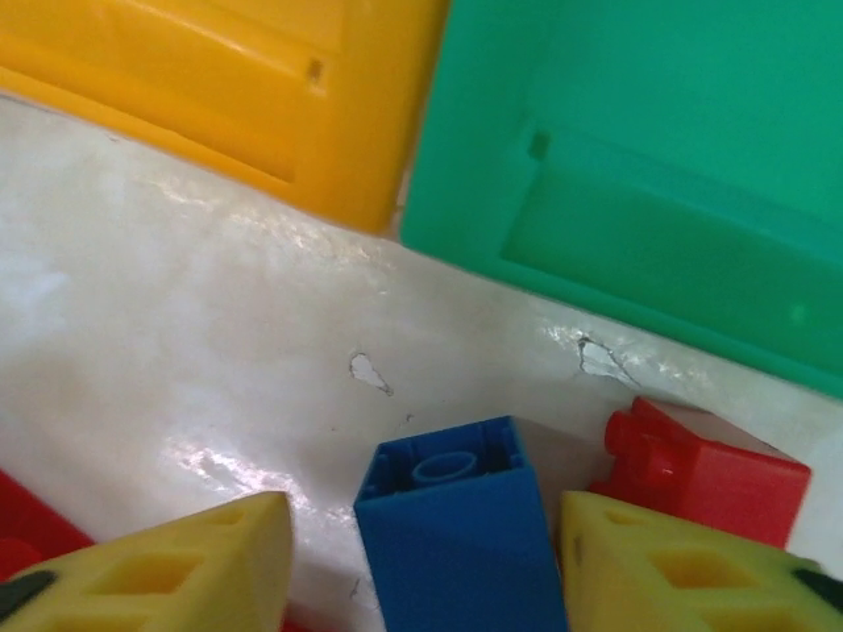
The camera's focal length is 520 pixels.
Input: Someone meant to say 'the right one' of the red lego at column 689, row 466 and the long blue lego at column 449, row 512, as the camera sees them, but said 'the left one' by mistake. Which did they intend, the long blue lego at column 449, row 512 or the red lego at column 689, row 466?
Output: the red lego
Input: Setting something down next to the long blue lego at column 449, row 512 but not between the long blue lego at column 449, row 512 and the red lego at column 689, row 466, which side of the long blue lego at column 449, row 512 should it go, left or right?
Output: left
